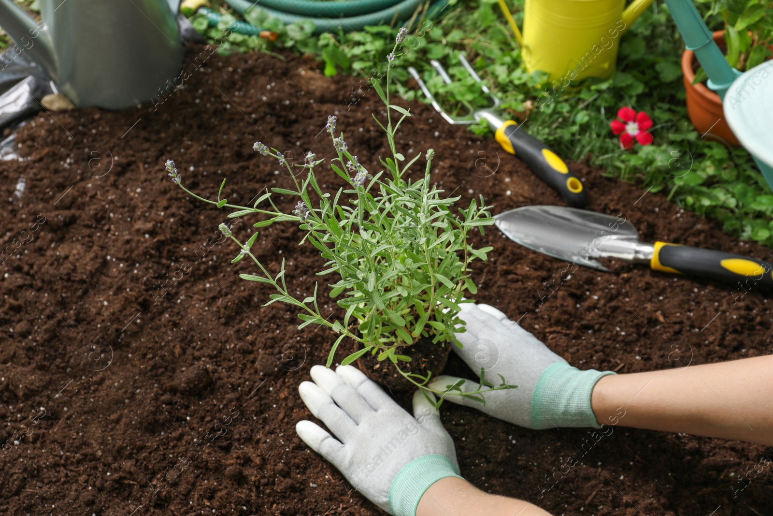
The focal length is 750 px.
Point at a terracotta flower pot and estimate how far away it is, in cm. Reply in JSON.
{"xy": [705, 100], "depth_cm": 93.6}
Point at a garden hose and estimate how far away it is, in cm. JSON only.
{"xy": [237, 25], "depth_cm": 108.8}
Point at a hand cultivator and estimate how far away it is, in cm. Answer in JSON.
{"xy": [512, 139], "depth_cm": 94.3}
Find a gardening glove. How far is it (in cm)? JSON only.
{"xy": [523, 370], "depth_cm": 78.6}
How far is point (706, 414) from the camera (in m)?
0.701
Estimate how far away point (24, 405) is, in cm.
79.1
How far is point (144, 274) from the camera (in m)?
0.867
